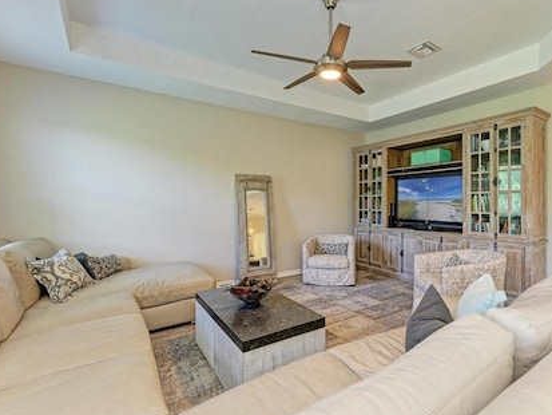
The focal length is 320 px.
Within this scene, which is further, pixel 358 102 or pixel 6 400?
pixel 358 102

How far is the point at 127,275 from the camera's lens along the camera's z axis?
3460mm

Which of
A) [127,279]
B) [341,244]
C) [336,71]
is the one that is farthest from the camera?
[341,244]

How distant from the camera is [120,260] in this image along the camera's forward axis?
397 cm

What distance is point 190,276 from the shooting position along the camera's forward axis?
3386 mm

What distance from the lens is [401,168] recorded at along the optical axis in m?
4.90

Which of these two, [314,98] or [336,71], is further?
[314,98]

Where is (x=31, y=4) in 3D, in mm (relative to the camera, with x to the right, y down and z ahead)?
(-1686, -1444, 2526)

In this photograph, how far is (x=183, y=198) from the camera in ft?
14.5

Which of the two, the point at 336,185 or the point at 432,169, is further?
the point at 336,185

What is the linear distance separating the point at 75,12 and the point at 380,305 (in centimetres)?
409

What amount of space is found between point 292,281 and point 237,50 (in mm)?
3130

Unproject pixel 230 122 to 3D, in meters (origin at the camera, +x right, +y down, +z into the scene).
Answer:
(-0.59, -1.22, 4.65)

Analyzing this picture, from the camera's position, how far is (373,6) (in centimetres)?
251

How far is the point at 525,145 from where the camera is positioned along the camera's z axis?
3128 millimetres

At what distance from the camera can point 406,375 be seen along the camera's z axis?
2.56 ft

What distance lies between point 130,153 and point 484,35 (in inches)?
161

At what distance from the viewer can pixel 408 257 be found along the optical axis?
449 centimetres

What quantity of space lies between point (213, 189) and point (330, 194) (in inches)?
79.9

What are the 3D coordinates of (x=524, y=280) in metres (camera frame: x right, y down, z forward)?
(2.78, 0.81, 3.14)

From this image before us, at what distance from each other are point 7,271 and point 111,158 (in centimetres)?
183

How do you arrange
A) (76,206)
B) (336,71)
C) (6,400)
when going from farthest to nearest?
(76,206)
(336,71)
(6,400)

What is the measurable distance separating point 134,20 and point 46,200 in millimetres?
2078
